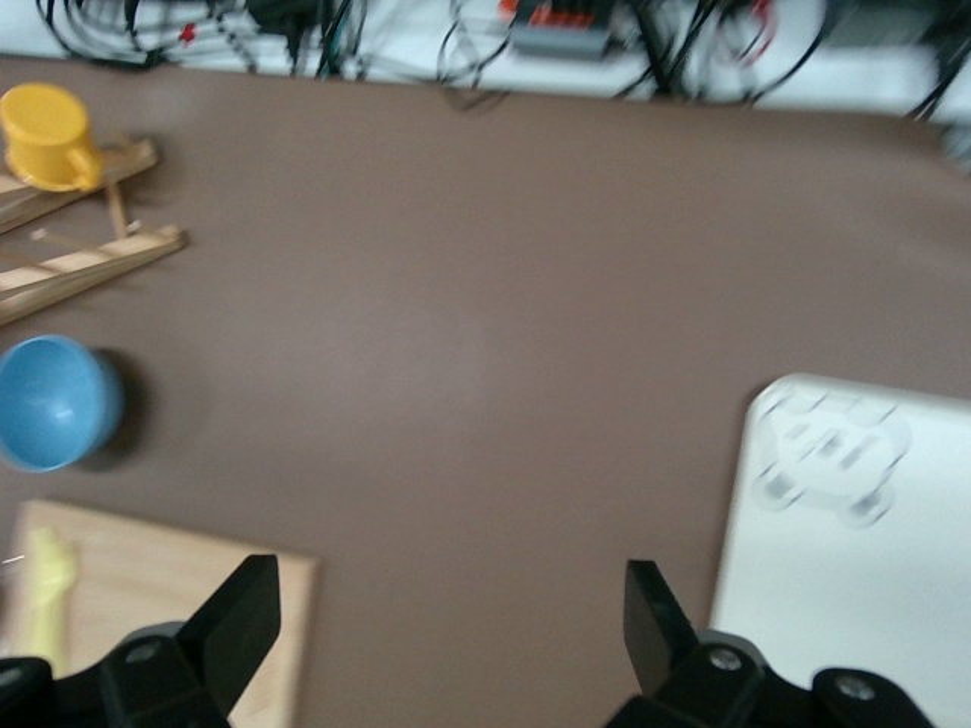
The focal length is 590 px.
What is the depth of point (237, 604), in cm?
12.5
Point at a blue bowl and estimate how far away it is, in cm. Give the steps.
Pixel: (62, 401)
Edges: (61, 337), (61, 466)
Apparent size = 466 - 337 = 129 px
True size: about 13.2 cm
Distance from the camera = focal length * true size / apparent size = 590 * 13.2 / 129 = 60.4 cm
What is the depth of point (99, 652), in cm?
59.7
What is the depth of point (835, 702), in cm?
9.4
